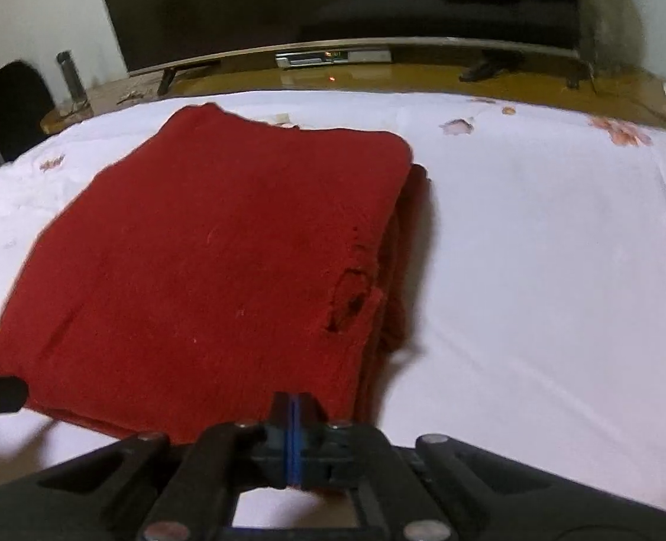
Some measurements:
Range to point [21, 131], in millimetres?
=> 1854 millimetres
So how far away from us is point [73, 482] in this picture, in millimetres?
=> 65 millimetres
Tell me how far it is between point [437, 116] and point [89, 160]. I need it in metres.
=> 0.401 metres
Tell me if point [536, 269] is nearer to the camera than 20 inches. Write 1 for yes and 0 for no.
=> 1
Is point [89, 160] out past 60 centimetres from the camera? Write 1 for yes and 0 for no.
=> 0
